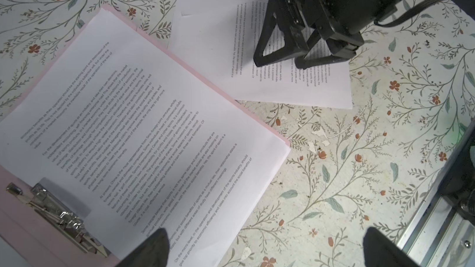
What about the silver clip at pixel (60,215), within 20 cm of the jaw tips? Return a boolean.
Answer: false
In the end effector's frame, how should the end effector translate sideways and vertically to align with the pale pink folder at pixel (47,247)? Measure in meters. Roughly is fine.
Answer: The gripper should go 0.24 m left and 0.12 m down.
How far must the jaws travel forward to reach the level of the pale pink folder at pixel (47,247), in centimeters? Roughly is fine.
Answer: The pale pink folder at pixel (47,247): 8 cm.
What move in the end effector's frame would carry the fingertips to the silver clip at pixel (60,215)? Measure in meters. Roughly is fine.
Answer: Using the gripper's own axes, the move from the fingertips to the silver clip at pixel (60,215) is 0.24 m left, 0.10 m down and 0.10 m forward.
